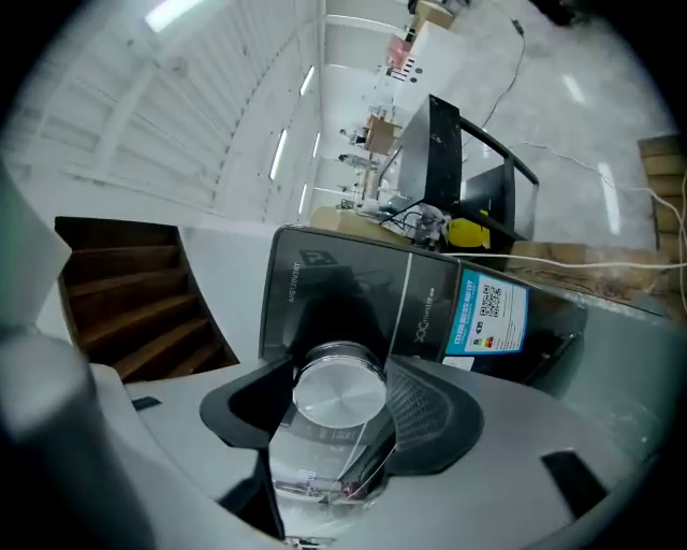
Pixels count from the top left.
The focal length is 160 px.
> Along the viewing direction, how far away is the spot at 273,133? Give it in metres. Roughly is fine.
Approximately 2.63m
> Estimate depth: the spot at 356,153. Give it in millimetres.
Approximately 4922mm
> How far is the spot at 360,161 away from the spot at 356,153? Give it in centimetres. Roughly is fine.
Approximately 66cm
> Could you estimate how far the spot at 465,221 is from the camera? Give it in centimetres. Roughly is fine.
Approximately 85cm
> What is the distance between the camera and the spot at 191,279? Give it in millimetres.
Approximately 1293mm
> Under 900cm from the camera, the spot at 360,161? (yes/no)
Yes
